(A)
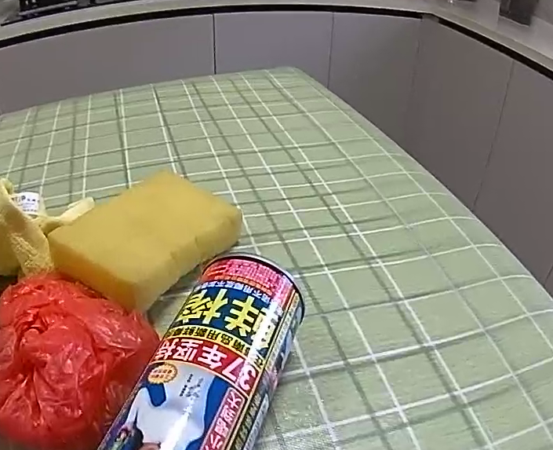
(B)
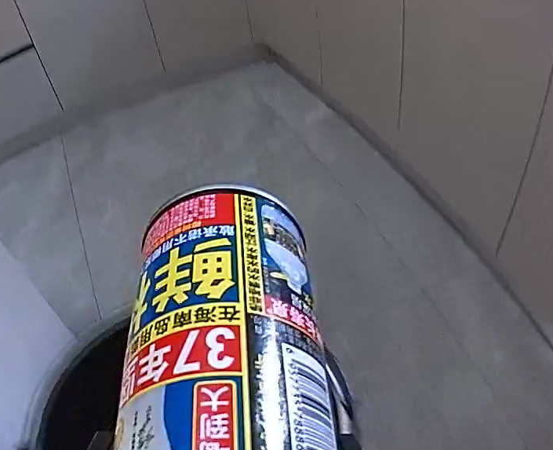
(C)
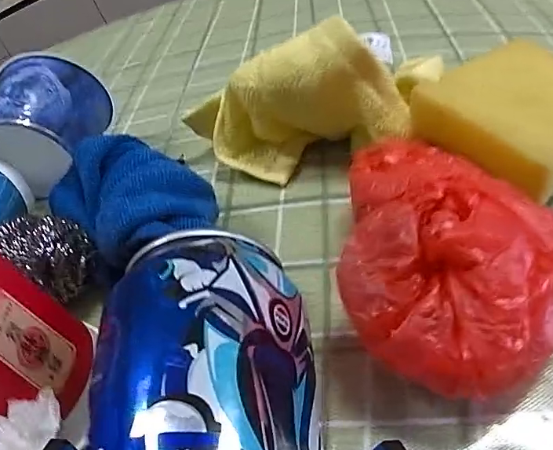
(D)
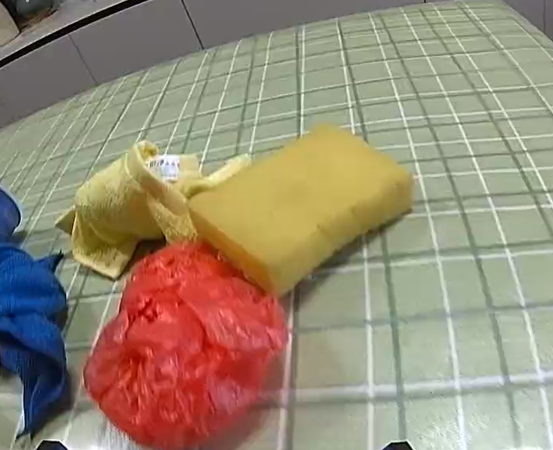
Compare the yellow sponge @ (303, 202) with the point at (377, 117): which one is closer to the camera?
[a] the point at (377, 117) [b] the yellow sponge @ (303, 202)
[b] the yellow sponge @ (303, 202)
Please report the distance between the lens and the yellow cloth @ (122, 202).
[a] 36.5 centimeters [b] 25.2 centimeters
[b] 25.2 centimeters
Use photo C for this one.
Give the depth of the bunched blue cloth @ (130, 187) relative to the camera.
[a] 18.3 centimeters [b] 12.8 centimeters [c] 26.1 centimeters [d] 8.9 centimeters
[a] 18.3 centimeters
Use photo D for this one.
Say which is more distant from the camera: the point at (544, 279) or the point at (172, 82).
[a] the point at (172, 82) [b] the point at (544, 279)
[a] the point at (172, 82)
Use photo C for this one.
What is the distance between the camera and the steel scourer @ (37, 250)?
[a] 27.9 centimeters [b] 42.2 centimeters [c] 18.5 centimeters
[c] 18.5 centimeters
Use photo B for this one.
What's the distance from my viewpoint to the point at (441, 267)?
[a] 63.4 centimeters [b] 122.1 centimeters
[b] 122.1 centimeters
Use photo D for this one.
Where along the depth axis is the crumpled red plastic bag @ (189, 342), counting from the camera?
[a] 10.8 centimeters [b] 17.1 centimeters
[b] 17.1 centimeters
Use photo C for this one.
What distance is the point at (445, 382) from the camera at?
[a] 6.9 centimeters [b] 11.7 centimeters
[b] 11.7 centimeters
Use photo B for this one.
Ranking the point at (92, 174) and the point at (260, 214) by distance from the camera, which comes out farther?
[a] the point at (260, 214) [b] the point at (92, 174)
[b] the point at (92, 174)
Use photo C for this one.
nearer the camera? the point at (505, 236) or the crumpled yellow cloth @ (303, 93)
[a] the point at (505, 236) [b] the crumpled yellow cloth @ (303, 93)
[a] the point at (505, 236)
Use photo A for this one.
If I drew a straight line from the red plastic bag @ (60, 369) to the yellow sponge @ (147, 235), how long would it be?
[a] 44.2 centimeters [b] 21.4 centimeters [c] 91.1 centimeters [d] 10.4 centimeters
[d] 10.4 centimeters
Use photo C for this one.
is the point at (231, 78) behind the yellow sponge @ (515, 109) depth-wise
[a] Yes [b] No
[a] Yes
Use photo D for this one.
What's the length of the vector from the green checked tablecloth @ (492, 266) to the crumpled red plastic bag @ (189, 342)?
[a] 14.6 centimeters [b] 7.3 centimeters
[a] 14.6 centimeters
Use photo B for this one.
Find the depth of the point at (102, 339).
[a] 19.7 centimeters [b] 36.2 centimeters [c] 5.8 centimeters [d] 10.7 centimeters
[b] 36.2 centimeters
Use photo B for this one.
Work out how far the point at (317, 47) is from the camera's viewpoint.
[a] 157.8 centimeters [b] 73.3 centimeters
[a] 157.8 centimeters
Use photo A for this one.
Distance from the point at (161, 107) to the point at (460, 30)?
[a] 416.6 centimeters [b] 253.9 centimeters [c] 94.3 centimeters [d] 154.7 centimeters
[d] 154.7 centimeters
